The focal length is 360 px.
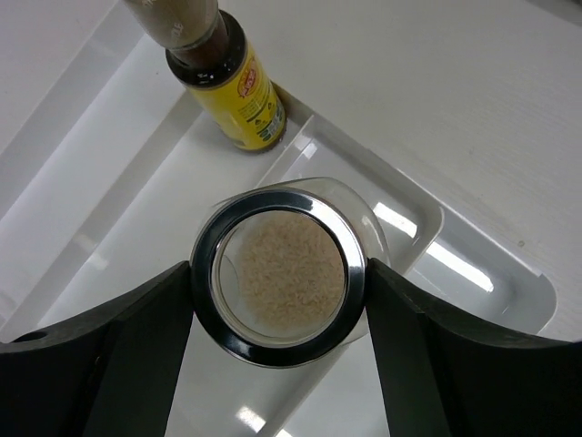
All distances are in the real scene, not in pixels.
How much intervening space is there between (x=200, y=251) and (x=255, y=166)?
0.134 metres

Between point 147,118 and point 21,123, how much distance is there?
0.369ft

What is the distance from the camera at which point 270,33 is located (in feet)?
0.882

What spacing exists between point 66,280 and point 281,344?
0.711 ft

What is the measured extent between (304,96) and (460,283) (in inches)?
6.58

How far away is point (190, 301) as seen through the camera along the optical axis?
0.138 meters

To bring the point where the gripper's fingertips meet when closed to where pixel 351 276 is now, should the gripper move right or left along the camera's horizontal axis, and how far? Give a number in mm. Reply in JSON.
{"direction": "right", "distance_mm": 26}

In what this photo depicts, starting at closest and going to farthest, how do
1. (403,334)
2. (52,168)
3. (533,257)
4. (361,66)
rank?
1. (403,334)
2. (533,257)
3. (361,66)
4. (52,168)

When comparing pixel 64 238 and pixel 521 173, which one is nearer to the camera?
pixel 521 173

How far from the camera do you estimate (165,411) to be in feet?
0.368

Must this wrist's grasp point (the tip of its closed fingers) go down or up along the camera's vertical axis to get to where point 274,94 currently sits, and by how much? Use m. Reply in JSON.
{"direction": "up", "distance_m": 0.094}

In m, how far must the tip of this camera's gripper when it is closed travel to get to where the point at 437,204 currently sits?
0.105

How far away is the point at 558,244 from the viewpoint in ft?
0.751

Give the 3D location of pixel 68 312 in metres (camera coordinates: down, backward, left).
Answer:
(0.068, -0.266, 0.167)

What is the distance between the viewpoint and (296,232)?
5.32 inches

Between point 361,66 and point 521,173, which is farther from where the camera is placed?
point 361,66

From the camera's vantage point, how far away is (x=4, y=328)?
0.256 meters

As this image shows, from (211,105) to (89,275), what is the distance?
0.568 ft

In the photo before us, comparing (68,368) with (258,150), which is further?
(258,150)

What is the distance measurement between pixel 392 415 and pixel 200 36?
145 millimetres

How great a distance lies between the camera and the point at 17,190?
27.5 centimetres

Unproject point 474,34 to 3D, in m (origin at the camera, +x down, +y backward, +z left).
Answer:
(-0.131, -0.249, -0.127)

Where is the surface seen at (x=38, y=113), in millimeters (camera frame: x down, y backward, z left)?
(-76, -250, 179)

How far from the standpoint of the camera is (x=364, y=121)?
253 mm

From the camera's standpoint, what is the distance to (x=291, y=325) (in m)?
0.134

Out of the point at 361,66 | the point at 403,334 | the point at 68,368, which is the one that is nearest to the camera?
the point at 68,368

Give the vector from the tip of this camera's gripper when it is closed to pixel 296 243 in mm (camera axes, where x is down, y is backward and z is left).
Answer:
(-11, 14, -7)
